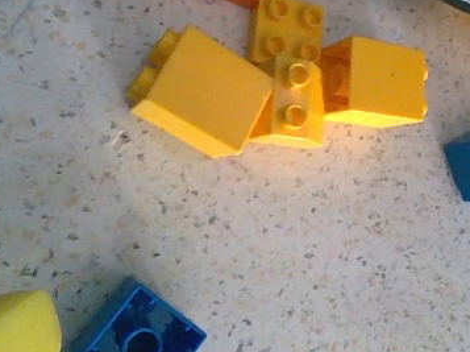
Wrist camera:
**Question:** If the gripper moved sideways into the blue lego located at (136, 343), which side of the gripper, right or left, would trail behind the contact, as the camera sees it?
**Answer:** Right

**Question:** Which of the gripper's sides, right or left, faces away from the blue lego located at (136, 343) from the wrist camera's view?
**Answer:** Right

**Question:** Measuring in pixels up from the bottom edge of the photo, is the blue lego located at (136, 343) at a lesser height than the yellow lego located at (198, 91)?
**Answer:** Yes

